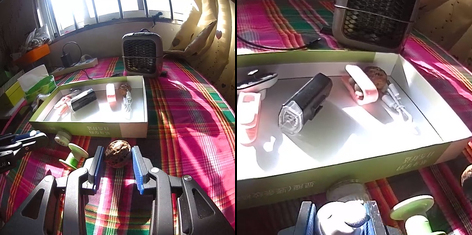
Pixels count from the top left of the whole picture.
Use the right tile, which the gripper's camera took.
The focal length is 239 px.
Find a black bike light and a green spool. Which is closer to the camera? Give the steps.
Black bike light: at (305, 103), depth ~ 19.4 cm
Green spool: at (418, 221), depth ~ 14.8 cm
Depths: 14.8 < 19.4
Closer to the camera: green spool
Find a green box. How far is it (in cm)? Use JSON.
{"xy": [261, 192], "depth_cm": 13.9}
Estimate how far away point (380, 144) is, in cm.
21.8
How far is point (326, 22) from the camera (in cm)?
40.3
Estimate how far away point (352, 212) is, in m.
0.102
